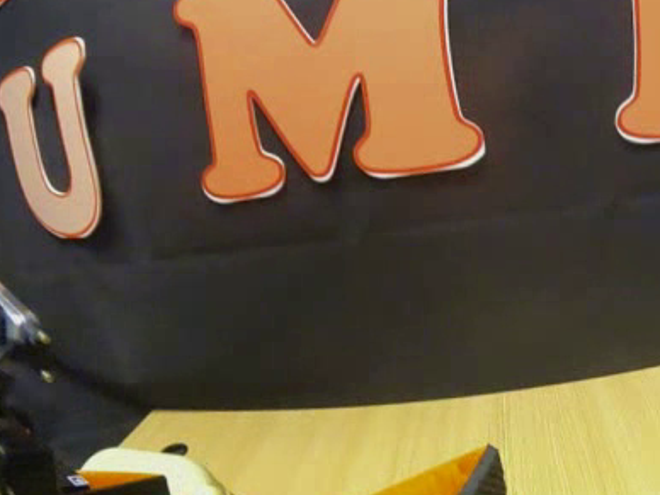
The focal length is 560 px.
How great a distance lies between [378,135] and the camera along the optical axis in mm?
616

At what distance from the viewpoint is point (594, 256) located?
610mm

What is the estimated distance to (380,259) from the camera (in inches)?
26.97

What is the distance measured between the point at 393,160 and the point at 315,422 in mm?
458

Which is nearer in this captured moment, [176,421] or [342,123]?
[342,123]

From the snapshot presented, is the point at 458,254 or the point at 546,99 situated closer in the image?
the point at 546,99

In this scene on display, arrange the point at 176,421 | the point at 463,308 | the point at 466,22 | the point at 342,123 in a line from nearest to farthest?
1. the point at 466,22
2. the point at 342,123
3. the point at 463,308
4. the point at 176,421

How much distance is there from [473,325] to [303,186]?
11.69 inches

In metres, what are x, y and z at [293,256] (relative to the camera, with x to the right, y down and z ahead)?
(-0.049, 0.012, 0.714)

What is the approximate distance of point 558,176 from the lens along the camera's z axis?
0.582 m

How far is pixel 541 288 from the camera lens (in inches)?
25.45

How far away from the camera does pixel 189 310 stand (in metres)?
0.800

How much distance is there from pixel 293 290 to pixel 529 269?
31.4 cm

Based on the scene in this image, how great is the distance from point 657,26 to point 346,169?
0.407 meters

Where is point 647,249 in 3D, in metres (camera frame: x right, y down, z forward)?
(0.388, 0.005, 0.589)

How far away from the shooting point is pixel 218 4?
2.013 feet

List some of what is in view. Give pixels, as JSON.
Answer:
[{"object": "suitcase", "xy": [157, 478]}]

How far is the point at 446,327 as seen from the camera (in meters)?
0.706
